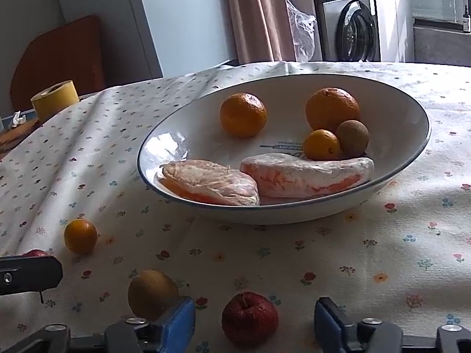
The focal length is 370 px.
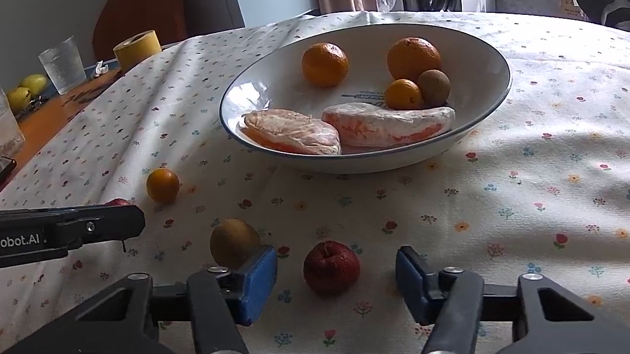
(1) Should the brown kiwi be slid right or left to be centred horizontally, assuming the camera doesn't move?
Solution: Left.
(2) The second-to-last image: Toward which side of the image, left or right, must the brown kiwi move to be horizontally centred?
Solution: Left.
